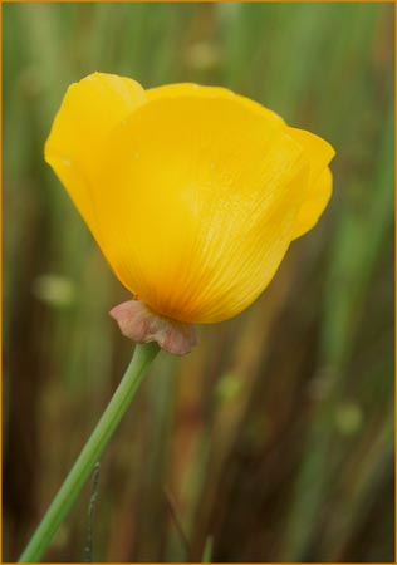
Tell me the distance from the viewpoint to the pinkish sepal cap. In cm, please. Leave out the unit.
18.8
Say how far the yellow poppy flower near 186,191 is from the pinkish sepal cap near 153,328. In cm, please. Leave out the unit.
1.9
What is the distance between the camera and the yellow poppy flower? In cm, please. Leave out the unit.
18.2
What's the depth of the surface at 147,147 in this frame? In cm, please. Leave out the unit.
18.0
